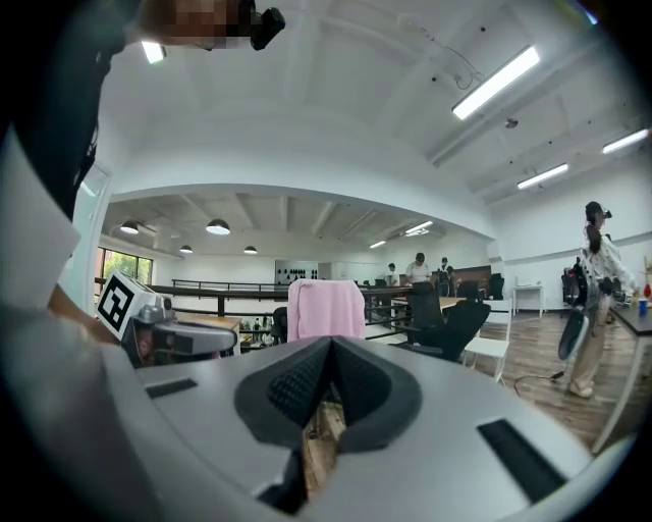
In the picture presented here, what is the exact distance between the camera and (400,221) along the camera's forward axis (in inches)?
235.44

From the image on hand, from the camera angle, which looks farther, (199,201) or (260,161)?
(199,201)

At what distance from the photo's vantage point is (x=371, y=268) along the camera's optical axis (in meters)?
6.918

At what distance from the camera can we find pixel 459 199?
2864 millimetres

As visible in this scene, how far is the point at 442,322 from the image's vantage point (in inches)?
65.51

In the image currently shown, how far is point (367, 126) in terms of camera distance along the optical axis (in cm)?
224.1

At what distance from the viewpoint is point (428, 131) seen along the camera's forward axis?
2.099 metres

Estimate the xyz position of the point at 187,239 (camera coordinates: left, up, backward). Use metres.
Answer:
(6.602, 1.004, -5.577)

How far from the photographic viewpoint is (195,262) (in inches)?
234.34

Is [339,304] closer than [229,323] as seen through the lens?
Yes

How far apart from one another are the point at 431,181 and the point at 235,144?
3.504 metres

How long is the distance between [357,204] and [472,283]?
1.693 metres

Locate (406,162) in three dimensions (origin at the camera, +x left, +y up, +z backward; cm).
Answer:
(-147.1, 187.8, -246.0)

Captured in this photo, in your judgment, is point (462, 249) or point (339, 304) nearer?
point (339, 304)

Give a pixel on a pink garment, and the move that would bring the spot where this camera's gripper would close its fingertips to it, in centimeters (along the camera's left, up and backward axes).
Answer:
(326, 309), offset (1.0, -17.9, -60.2)

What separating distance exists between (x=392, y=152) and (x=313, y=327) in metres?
3.152

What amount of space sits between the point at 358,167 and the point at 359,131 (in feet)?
3.141

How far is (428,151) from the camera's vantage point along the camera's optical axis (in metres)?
2.587
